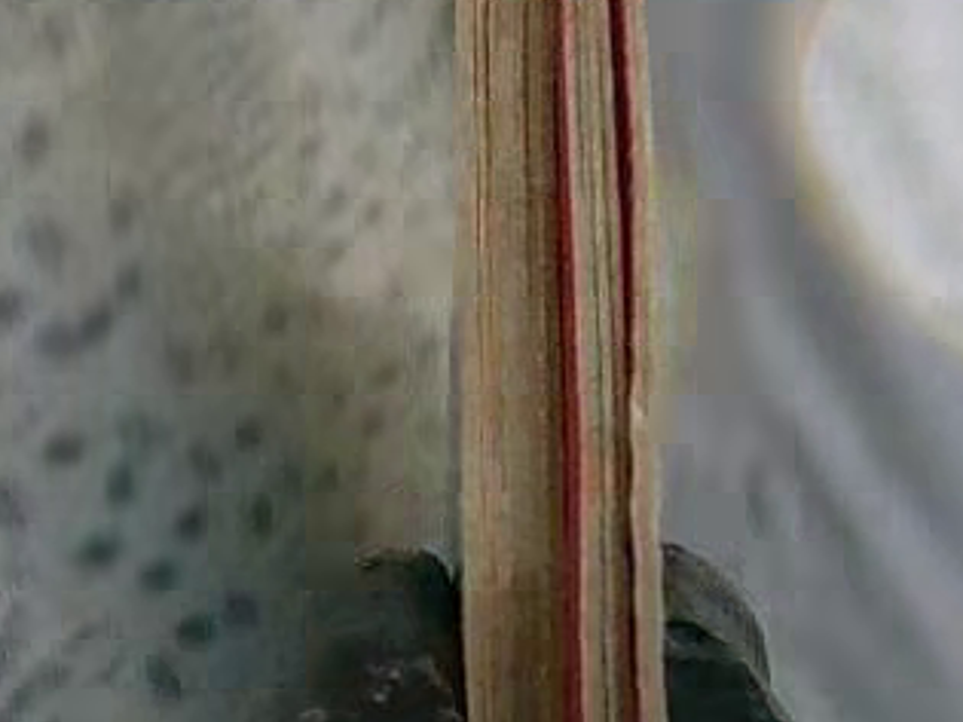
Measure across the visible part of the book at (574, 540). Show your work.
True span ≈ 1.1 cm
Opposite edges: (462, 542), (655, 540)
Span in pixels = √((655 - 462)² + (542 - 540)²) = 193 px
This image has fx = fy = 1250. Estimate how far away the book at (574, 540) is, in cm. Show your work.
Distance from the camera = focal length · true span / span in pixels = 1250 · 1.1 / 193 = 7.1 cm
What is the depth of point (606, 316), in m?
0.073
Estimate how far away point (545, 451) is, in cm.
7.2
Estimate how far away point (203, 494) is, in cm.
21.0
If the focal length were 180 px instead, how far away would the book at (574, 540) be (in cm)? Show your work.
Distance from the camera = focal length · true span / span in pixels = 180 · 1.1 / 193 = 1.0 cm
